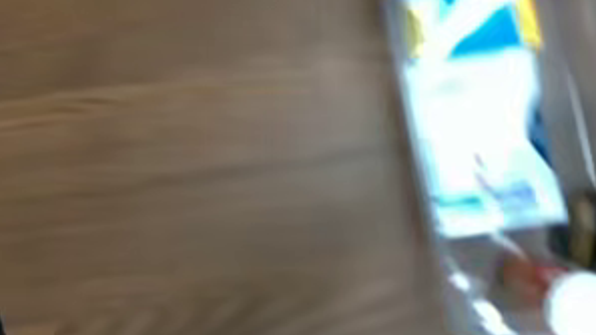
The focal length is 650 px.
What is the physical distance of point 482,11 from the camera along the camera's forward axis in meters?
0.40

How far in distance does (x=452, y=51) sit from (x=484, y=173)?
78 millimetres

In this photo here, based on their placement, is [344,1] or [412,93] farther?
[344,1]

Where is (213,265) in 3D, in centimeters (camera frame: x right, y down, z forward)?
(-5.7, 6.7, 45.6)

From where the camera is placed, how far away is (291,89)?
0.46 meters

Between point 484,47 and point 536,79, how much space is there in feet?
0.12

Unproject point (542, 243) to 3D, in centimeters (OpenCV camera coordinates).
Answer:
(15.7, 4.8, 41.7)

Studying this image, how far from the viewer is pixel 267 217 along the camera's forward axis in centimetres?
45.3

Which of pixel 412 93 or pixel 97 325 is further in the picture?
pixel 97 325

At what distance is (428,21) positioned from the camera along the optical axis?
0.40 m

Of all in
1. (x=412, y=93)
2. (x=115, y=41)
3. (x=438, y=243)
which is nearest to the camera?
(x=412, y=93)

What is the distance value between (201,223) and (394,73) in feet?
0.56

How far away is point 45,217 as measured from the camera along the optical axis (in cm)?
47.0

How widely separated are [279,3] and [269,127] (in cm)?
8.9

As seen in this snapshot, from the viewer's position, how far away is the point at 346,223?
0.45 meters

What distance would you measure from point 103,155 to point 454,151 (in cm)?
24.4

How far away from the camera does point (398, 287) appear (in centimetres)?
44.3

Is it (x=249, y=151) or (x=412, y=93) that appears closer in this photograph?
(x=412, y=93)

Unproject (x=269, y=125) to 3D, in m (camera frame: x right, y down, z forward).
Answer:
(-0.019, -0.030, 0.455)

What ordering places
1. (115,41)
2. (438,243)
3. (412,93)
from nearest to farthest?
(412,93)
(438,243)
(115,41)

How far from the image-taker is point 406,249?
1.453ft

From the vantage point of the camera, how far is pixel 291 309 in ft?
1.47

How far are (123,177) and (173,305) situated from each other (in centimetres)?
9.6
